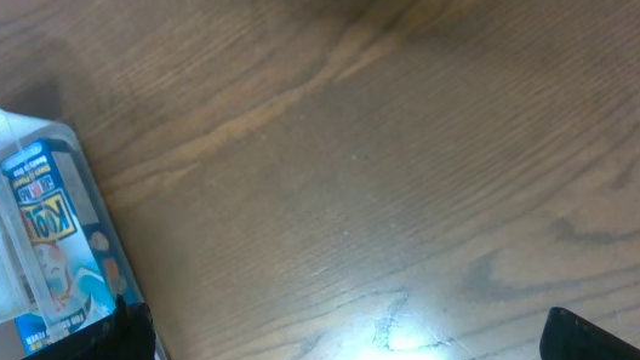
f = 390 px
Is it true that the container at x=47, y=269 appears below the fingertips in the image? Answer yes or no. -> No.
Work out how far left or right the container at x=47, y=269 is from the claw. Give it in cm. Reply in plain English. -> To line the gripper up with the container, it needs to move 26.3 cm to the left.
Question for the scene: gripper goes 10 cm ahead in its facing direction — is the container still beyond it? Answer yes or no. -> yes
